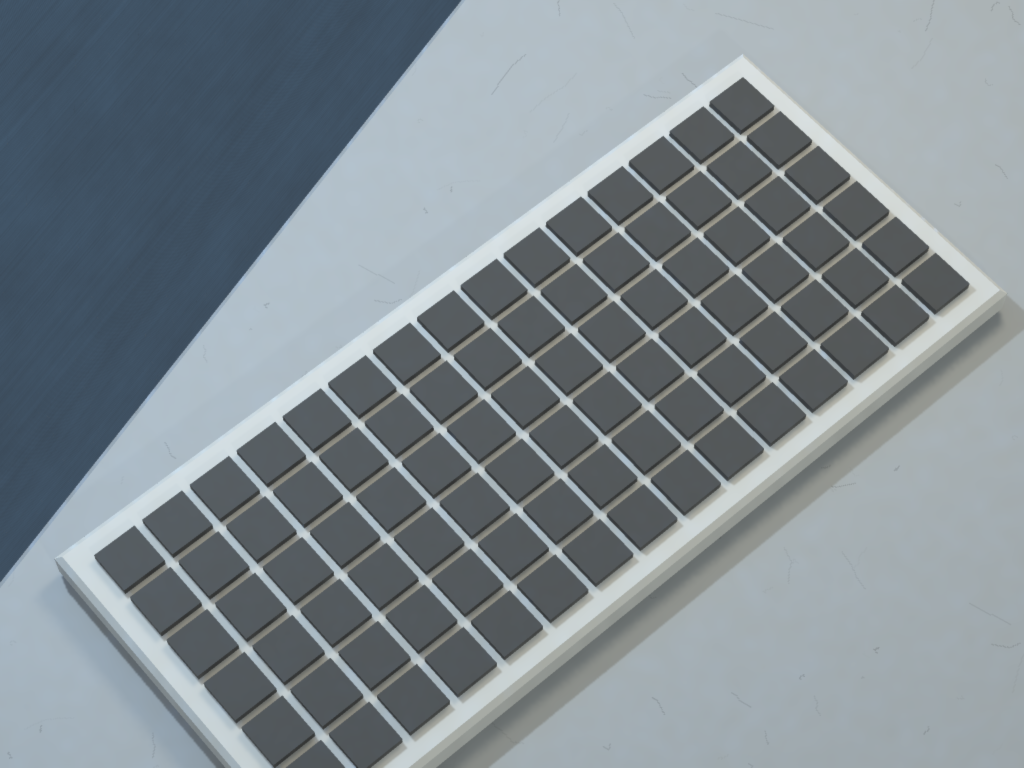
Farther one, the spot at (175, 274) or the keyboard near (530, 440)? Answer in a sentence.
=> The more distant is the spot at (175, 274).
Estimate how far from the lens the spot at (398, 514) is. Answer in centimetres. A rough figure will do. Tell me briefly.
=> Close to 80cm.
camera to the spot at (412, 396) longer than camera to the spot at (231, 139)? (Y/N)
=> N
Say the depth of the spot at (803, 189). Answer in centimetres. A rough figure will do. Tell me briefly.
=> Roughly 86cm from the viewpoint.
